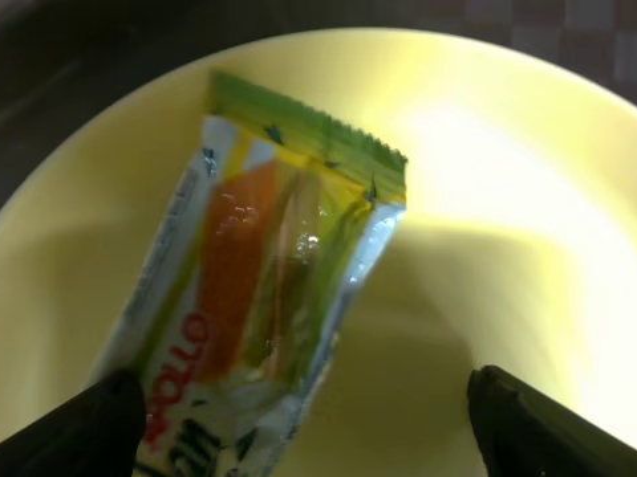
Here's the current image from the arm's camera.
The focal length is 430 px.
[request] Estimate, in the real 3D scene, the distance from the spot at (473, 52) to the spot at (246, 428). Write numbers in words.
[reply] Ten centimetres.
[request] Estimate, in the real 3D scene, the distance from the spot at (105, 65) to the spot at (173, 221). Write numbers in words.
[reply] Six centimetres.
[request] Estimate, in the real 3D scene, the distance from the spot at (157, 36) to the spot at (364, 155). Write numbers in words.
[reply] Eight centimetres.
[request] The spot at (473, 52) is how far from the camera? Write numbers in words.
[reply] Nine centimetres.
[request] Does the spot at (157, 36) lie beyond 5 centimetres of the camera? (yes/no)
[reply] Yes.
